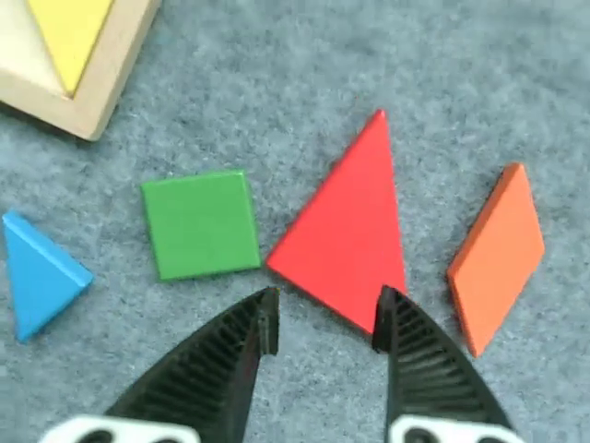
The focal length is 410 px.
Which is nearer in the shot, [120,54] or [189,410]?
[189,410]

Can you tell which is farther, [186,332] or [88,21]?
[186,332]

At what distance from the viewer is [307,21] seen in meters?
0.143

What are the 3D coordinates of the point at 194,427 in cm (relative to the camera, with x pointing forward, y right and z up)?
(7.6, -2.1, -3.8)

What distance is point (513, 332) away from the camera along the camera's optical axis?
6.76 inches

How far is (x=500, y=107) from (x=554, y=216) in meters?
0.049

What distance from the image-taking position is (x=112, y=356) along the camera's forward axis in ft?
0.516

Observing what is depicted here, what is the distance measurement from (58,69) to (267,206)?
0.259 feet

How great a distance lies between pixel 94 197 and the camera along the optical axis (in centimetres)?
14.6

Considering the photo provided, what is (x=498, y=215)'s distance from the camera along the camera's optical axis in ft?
0.504

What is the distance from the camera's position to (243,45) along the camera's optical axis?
142mm

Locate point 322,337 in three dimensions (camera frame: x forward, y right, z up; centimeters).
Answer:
(16.4, 0.6, -4.6)

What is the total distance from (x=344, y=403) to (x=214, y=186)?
0.102 meters

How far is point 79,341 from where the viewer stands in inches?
6.10

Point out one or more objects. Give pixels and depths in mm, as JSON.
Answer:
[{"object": "green square", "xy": [201, 224], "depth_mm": 145}, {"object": "red triangle", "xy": [350, 222], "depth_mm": 152}, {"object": "orange parallelogram", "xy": [498, 254], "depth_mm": 156}]

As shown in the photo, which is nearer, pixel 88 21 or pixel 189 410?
pixel 189 410

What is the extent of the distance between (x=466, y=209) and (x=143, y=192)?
119 mm

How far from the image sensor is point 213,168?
0.149 meters
